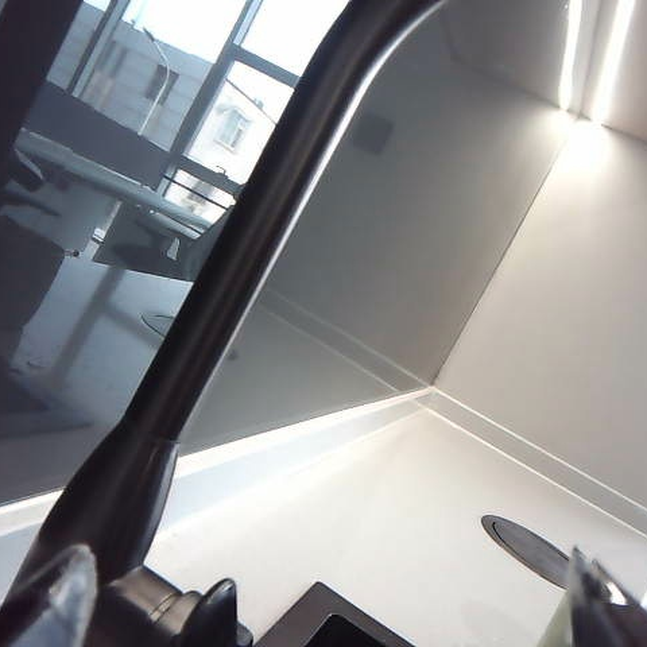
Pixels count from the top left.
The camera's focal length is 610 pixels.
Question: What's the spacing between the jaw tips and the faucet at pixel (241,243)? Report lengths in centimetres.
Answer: About 15.3 centimetres.

